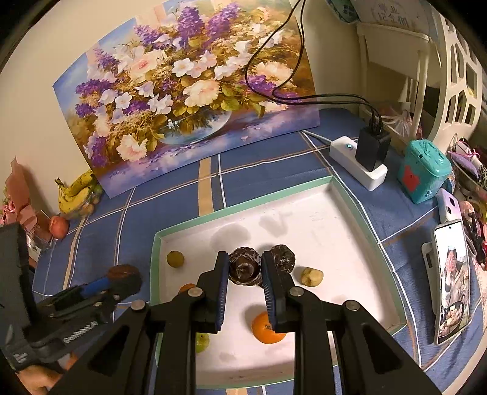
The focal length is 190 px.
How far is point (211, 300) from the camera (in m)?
0.074
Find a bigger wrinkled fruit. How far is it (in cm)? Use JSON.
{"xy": [244, 270], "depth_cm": 12.0}
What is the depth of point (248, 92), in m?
0.329
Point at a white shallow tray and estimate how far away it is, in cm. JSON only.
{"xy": [313, 217], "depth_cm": 25.3}
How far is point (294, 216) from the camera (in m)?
0.263
